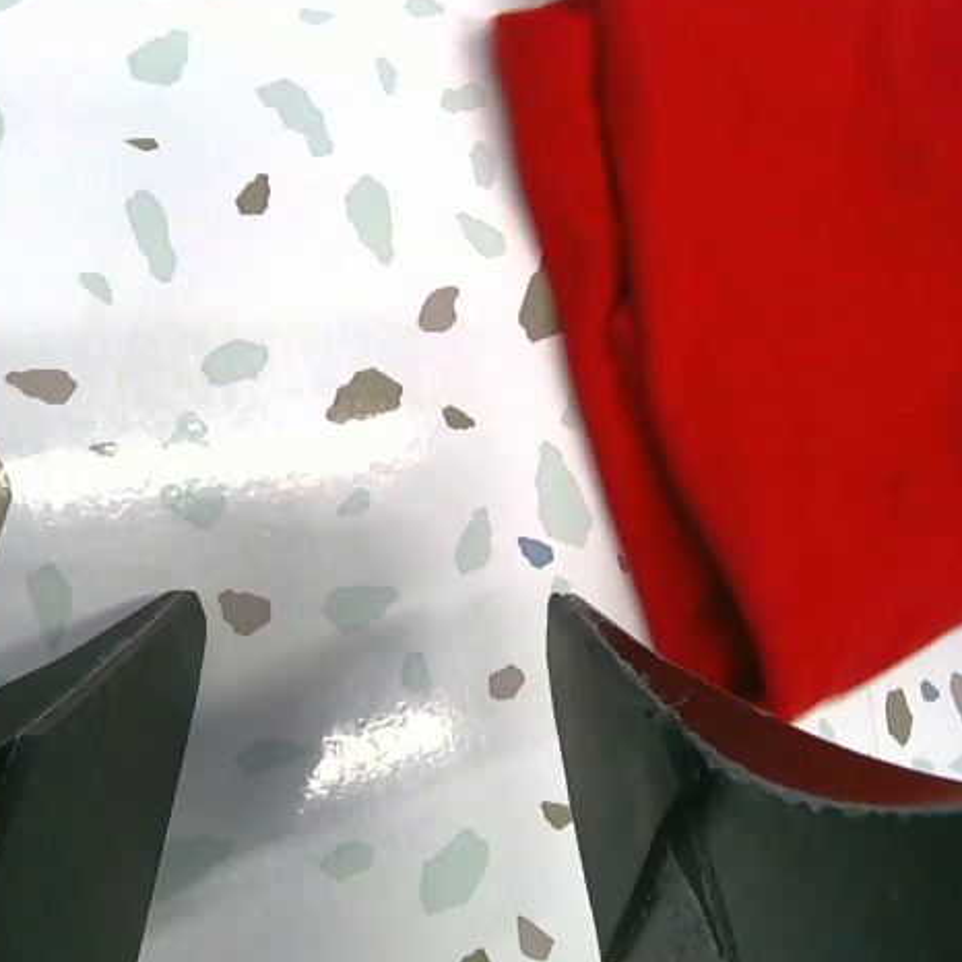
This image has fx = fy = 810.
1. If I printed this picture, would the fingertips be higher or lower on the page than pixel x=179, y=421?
lower
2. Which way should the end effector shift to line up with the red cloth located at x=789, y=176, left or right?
right
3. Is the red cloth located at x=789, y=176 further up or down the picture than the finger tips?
up
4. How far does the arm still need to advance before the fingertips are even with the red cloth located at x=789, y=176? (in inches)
5.2
